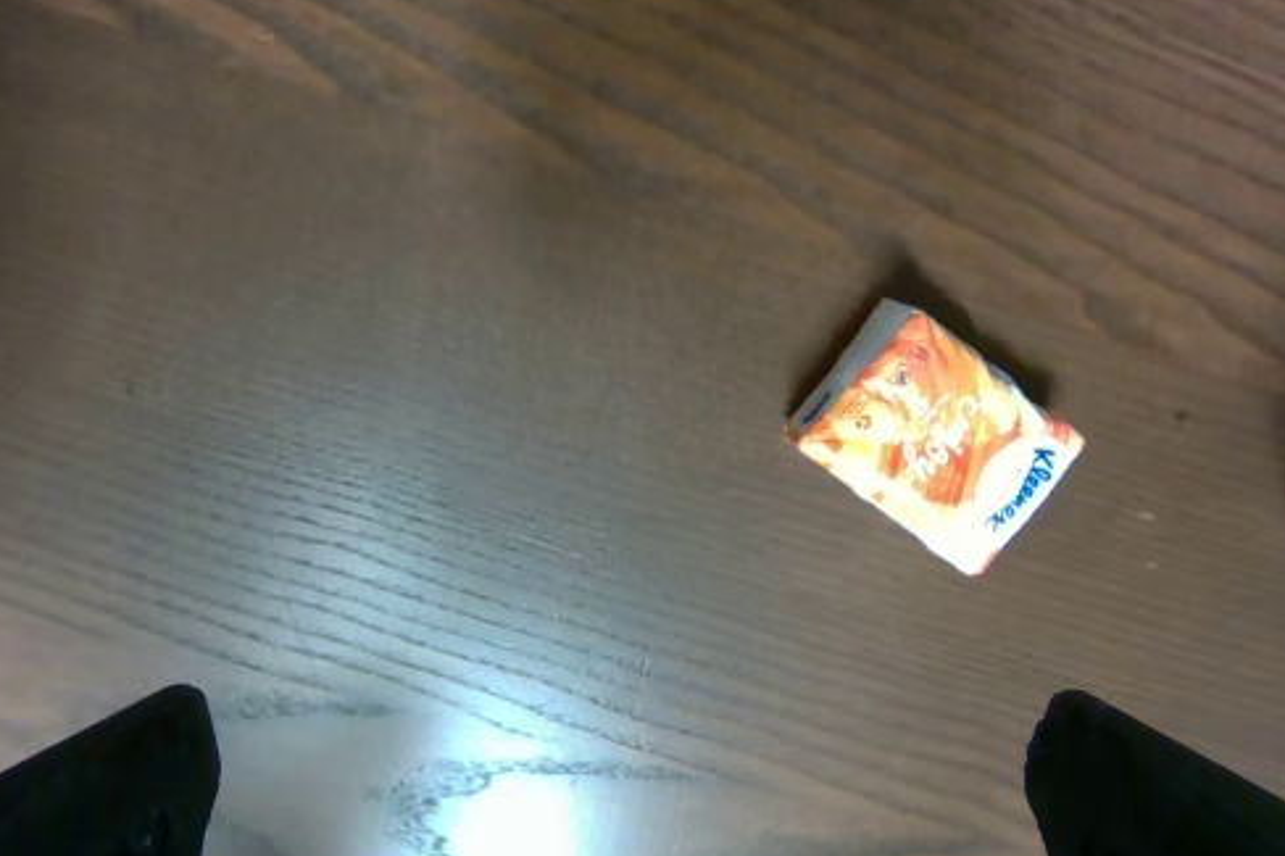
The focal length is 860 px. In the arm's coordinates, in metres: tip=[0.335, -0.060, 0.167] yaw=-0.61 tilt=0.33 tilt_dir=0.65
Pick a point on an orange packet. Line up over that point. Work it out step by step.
Orange packet: pixel (917, 422)
Where the gripper would land: (555, 464)
Gap right in the picture: about 0.103 m
Gap up in the picture: about 0.018 m
Picture right, in the arm's axes = (cos(yaw), sin(yaw)) = (cos(-0.61), sin(-0.61)) = (0.820, -0.573)
Picture up, in the arm's axes = (-sin(yaw), cos(yaw)) = (0.573, 0.820)
Move = gap right * picture right + gap up * picture up = 0.103 * (0.820, -0.573) + 0.018 * (0.573, 0.820) = (0.095, -0.044) m
Goal = tip + move = (0.335, -0.060) + (0.095, -0.044) = (0.430, -0.104) m
Distance to move = sqrt(0.095^2 + (-0.044)^2) = 0.105 m
Already lined up (within 0.02 m)? 0.105 >= 0.02, so no
